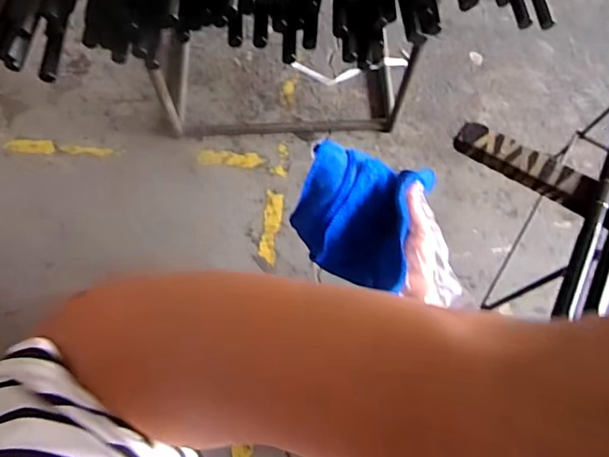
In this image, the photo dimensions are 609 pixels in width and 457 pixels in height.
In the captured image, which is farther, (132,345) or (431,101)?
(431,101)

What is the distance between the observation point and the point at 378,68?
47.47 inches

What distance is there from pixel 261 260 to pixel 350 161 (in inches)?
23.40

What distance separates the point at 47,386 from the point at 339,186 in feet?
1.073

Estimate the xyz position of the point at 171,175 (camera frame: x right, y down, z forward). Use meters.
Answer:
(-0.310, -0.124, 1.114)

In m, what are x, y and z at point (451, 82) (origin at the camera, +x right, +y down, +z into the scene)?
(0.370, -0.367, 1.199)

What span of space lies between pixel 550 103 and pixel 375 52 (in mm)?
444

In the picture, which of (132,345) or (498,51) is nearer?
(132,345)

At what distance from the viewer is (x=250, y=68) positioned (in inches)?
48.41

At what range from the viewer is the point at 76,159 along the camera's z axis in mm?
1140

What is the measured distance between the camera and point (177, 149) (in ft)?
3.721

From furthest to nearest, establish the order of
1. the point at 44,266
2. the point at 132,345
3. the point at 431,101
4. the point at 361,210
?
the point at 431,101 → the point at 44,266 → the point at 361,210 → the point at 132,345

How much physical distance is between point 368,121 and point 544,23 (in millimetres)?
537

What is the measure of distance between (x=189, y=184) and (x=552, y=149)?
84.7cm

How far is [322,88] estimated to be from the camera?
1203mm

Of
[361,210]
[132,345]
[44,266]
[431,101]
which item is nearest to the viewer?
[132,345]

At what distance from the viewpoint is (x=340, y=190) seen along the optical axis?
475mm

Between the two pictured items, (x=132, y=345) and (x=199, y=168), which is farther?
(x=199, y=168)

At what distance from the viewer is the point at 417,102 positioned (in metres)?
1.179

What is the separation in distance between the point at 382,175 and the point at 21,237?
0.937 meters

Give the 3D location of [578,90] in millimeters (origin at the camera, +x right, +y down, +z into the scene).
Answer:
(683, -345, 1186)

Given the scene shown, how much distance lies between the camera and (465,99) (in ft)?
3.861

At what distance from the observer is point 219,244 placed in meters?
1.074
